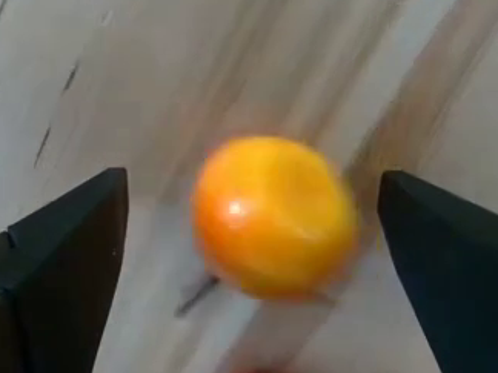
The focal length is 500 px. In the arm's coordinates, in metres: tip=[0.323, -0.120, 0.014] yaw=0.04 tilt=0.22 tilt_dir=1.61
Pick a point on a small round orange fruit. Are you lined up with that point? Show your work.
Small round orange fruit: at (274, 215)
Spot straight below the gripper: (254, 199)
Error right in the image ≈ 0.002 m
Error up in the image ≈ 0.002 m
Image right, in the arm's axes = (cos(yaw), sin(yaw)) = (cos(0.04), sin(0.04)) = (0.999, 0.040)
Image up, in the arm's axes = (-sin(yaw), cos(yaw)) = (-0.040, 0.999)
Move = error right × image right + error up × image up = 0.002 × (0.999, 0.040) + 0.002 × (-0.040, 0.999) = (0.002, 0.002) m
Target = tip + move = (0.323, -0.120) + (0.002, 0.002) = (0.325, -0.118) m
Distance to move = √(0.002² + 0.002²) = 0.003 m
Lined up (within 0.02 m)? 0.003 < 0.02, so yes
